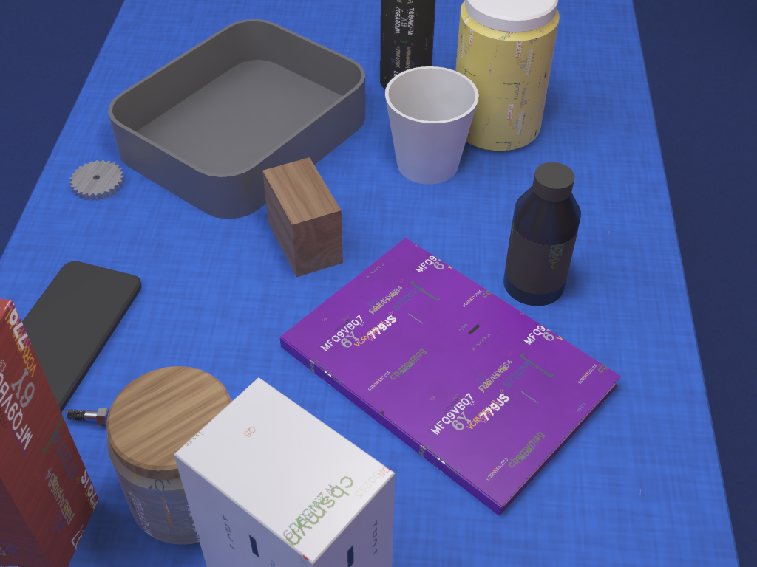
Estimate, in the real 3D scene, the distance from the cup located at (430, 140) to the block located at (304, 216). Give it in m.
0.145
Does the bin located at (237, 114) lie farther from the camera than the jar located at (153, 441)? Return a boolean.
True
The cup located at (430, 140) is how far from the camera (m)?
0.826
Please tell me the depth of the surface at (517, 181) as seen from the camera. Give it in m.
0.879
How far does the camera sit from the surface at (123, 9) (m)?
1.072
How far back from the lens is the block located at (304, 216) (m)?
0.756
Where along the depth axis is the surface at (221, 286), counting from the camera (m)?
0.789
